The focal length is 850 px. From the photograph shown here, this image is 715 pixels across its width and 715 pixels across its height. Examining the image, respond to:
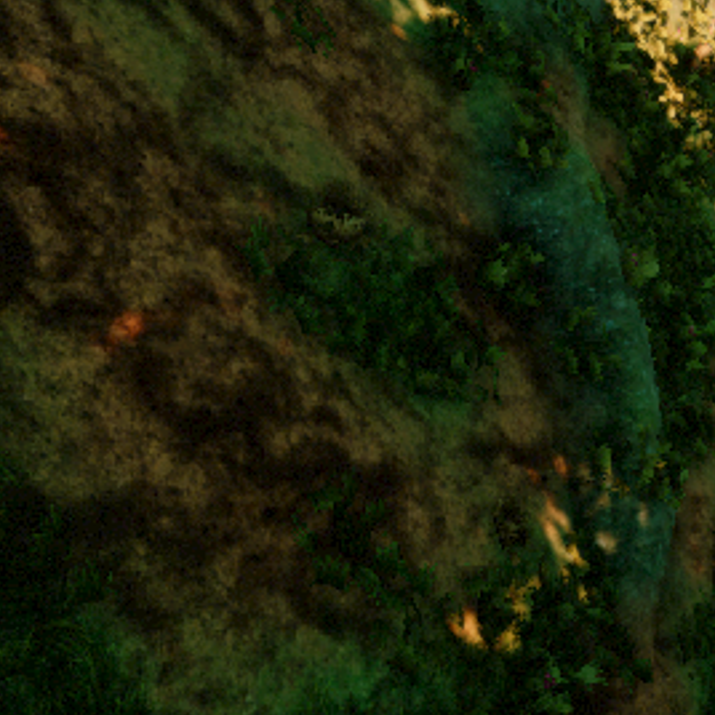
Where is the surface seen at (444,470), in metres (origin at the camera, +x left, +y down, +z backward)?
(-0.71, 0.88, -6.63)

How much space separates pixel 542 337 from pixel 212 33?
13.4 ft

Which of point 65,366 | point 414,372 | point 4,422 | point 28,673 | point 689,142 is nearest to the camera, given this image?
point 28,673

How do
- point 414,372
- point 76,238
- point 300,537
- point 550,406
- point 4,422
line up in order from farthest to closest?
point 550,406
point 414,372
point 300,537
point 76,238
point 4,422

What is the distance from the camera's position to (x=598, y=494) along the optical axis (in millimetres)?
7853

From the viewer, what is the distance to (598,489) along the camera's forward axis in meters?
7.87

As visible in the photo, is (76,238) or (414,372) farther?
(414,372)

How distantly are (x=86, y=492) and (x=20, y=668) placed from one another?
897mm

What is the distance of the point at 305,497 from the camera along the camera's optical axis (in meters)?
5.51

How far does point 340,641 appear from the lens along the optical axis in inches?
210

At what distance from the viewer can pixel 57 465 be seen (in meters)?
4.43

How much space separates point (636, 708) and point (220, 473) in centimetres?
472

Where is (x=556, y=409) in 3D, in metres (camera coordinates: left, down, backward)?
(-1.95, 0.50, -8.06)

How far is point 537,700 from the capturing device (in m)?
6.37

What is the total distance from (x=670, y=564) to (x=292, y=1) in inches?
260

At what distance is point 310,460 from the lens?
5.66 metres

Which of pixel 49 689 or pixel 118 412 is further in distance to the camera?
pixel 118 412

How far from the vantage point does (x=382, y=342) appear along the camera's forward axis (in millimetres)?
6405

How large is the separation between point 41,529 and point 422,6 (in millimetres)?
6721

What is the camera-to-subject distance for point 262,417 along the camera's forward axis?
549 centimetres

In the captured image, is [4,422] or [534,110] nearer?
[4,422]

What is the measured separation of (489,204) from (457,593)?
12.9ft

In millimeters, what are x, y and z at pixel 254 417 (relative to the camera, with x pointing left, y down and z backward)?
(594, 366, -5441)
